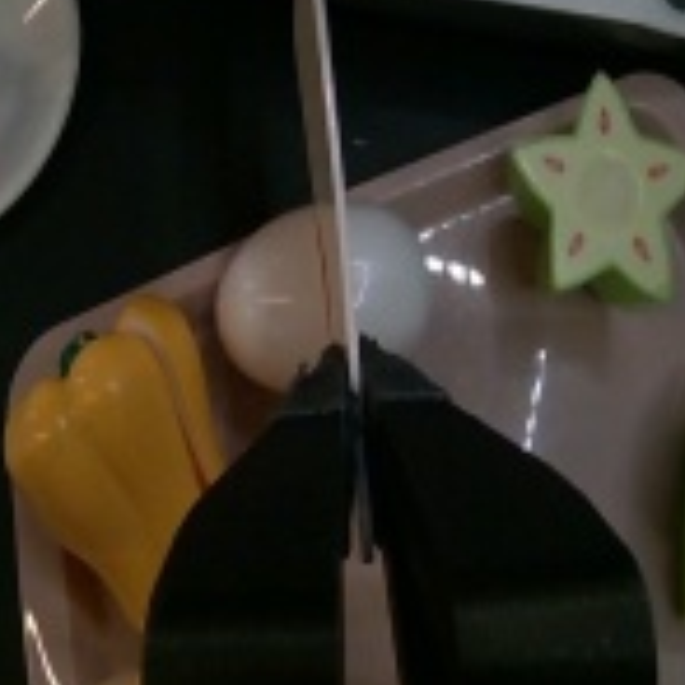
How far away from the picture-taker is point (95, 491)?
0.178 metres

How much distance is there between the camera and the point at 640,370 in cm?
22.8

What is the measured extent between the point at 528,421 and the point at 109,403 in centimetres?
12.3

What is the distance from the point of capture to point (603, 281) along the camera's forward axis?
21.8 centimetres

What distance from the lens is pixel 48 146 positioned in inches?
9.30

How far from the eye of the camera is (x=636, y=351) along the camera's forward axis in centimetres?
23.0

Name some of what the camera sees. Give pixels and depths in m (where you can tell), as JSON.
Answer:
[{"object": "knife", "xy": [309, 81]}, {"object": "yellow pepper", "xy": [128, 435], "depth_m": 0.178}, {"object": "pinkish tray", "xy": [589, 384], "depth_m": 0.228}, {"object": "egg", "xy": [267, 295], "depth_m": 0.195}, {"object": "star fruit slice", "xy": [598, 184], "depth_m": 0.211}]

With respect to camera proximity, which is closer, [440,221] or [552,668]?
[552,668]

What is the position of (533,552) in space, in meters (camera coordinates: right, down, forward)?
(0.021, 0.017, 0.081)

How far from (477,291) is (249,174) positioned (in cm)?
8.0

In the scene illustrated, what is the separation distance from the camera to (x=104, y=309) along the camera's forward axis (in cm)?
21.5

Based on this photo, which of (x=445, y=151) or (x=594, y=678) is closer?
(x=594, y=678)

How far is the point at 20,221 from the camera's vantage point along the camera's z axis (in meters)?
0.239

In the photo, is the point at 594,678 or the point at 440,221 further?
the point at 440,221

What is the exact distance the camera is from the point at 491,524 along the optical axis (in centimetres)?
8.6

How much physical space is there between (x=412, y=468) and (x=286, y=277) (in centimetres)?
10.4

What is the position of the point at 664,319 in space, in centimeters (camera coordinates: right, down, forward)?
(10.1, -0.6, 23.2)
